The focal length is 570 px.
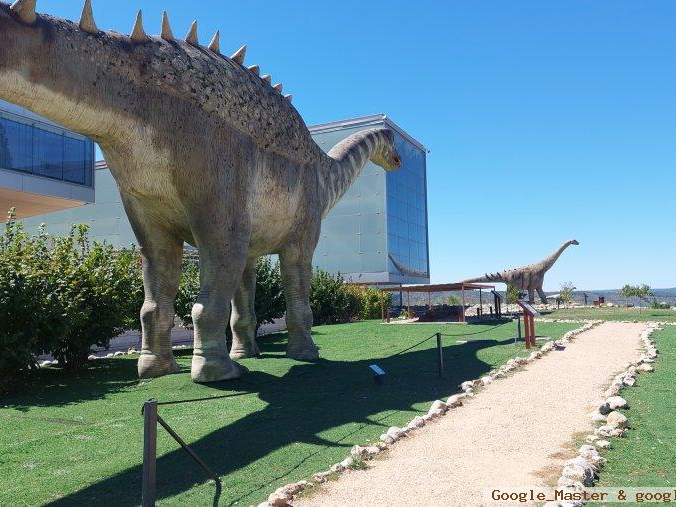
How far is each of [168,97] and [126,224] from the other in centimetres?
3468

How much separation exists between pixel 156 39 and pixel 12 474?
4801mm

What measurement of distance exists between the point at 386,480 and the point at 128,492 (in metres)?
1.77

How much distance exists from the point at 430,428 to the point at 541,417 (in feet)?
3.97

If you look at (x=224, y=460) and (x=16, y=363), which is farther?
(x=16, y=363)

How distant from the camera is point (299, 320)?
921 centimetres

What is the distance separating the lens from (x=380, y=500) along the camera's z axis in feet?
11.9

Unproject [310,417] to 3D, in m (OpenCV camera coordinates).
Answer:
(-0.28, 1.68, 5.79)

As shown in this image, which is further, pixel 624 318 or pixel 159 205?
pixel 624 318

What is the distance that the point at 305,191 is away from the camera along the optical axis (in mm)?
8732

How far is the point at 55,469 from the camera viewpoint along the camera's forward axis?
4429 millimetres

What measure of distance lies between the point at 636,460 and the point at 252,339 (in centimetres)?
685

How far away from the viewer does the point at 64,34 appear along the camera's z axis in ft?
17.1

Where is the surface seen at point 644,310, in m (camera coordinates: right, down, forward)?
(14.86, 2.76, 27.55)

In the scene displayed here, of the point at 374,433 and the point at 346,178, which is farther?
the point at 346,178

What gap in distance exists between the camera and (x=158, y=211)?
7085 mm

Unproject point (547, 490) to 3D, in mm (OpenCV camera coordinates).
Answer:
(1346, 1524, 3650)

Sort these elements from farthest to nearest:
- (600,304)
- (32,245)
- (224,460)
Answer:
(600,304)
(32,245)
(224,460)

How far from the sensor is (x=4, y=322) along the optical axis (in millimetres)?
7818

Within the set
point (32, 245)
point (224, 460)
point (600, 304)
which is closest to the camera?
point (224, 460)

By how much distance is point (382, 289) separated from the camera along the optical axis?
24.7 m

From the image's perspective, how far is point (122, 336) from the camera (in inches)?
553

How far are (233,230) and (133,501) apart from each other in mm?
3671
